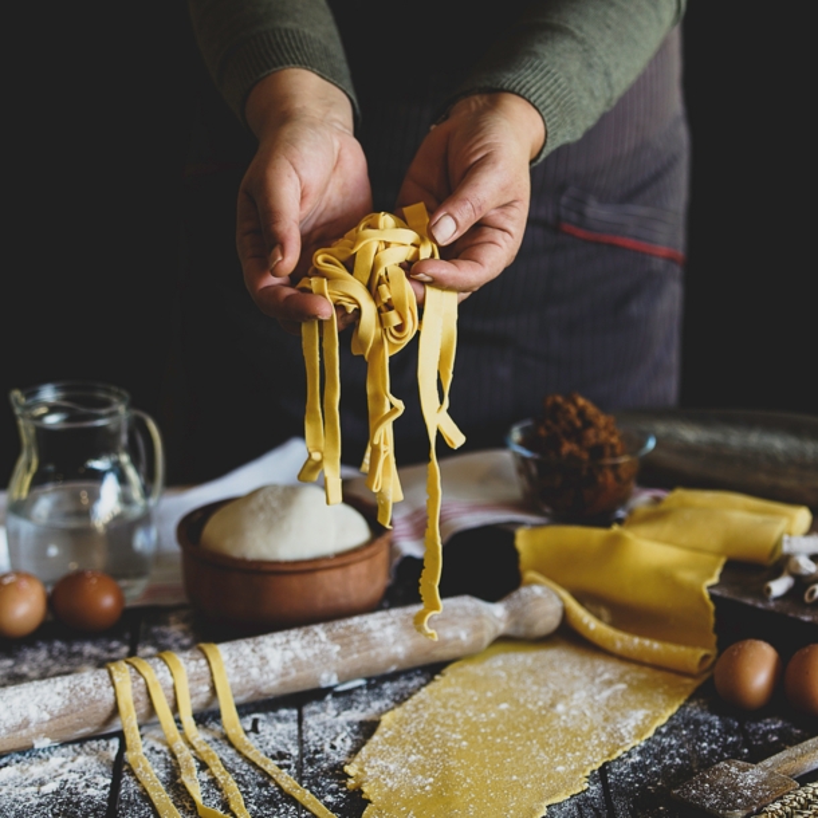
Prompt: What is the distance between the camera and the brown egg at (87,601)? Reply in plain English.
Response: 1.174 m, roughly.

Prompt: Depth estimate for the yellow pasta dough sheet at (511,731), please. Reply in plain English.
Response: I'd say 1.069 m.

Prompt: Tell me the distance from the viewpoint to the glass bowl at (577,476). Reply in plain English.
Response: About 1.311 m from the camera.

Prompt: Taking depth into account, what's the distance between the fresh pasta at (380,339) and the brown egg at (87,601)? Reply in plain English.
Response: Looks like 0.320 m.

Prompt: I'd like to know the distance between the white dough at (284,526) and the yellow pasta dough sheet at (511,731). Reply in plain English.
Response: I'd say 0.238 m.

